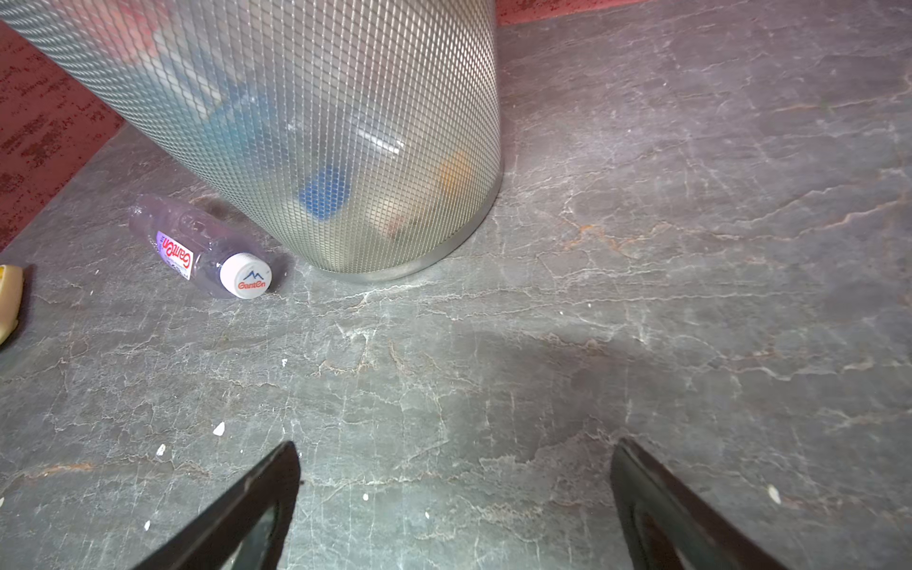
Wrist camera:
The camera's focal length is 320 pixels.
- How much reach is still needed along the approach axis to get level with the pink-labelled bottle at (216, 258)? Reply in plain English.
- 6.8 in.
- Should the end effector go left or right so it's aligned with the pink-labelled bottle at (216, 258)? Reply in plain English.
- From what I can see, left.
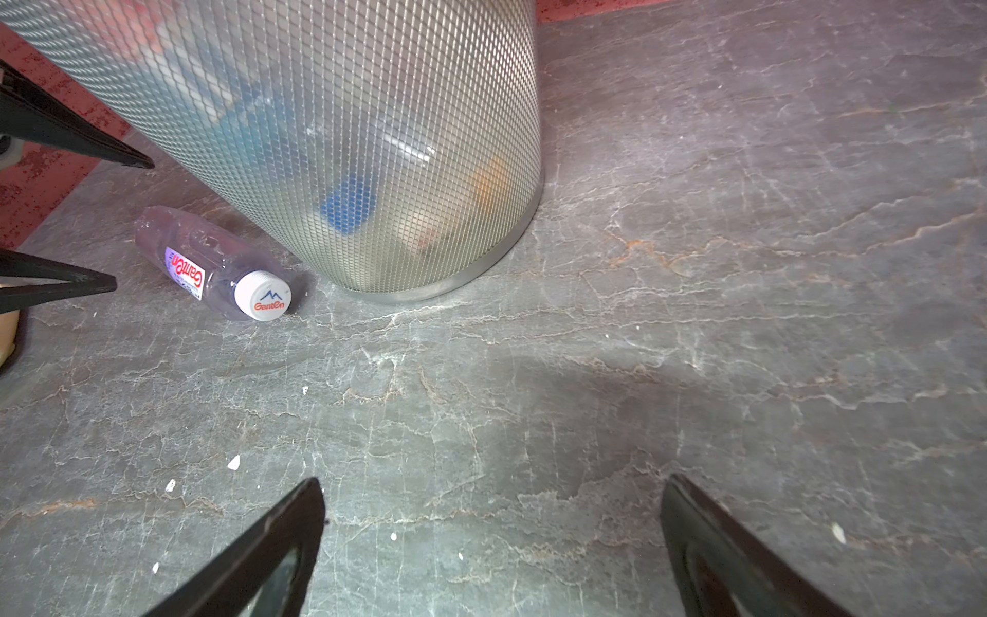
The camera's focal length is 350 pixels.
- How much reach is still needed along the approach axis to get level with the pink-labelled bottle at (231, 275)? Reply in plain English.
- 6.8 in.
- Should the end effector go left or right so it's aligned with the pink-labelled bottle at (231, 275)? Reply in plain English.
- From what I can see, left.
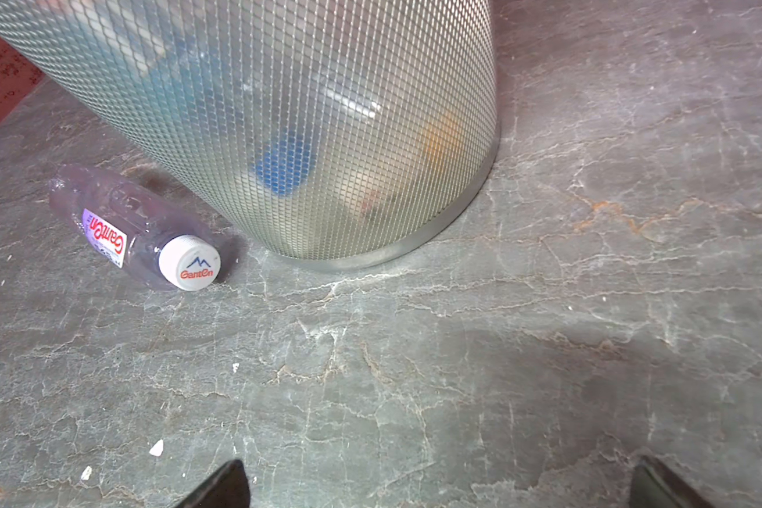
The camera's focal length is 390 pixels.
- How much reach is still needed along the approach axis to get level with the pink-labelled bottle at (136, 228)? Reply in plain English.
- 7.1 in.
- Should the end effector go left or right so it's aligned with the pink-labelled bottle at (136, 228)? Reply in plain English.
- From what I can see, left.
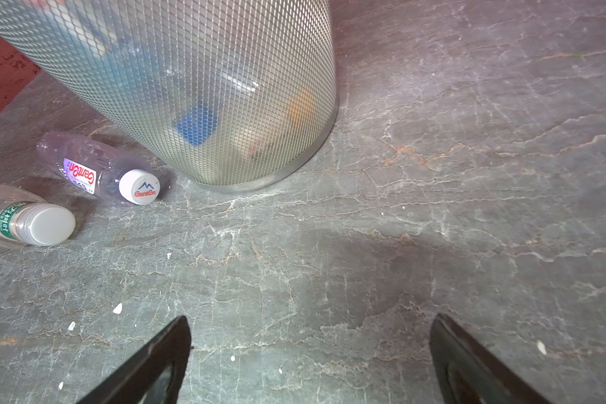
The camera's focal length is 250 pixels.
- How much reach is still needed along the approach axis to get level with the pink-labelled bottle at (112, 173)? Reply in plain English.
- 6.6 in.
- Should the end effector go left or right so it's aligned with the pink-labelled bottle at (112, 173)? Reply in plain English.
- From what I can see, left.
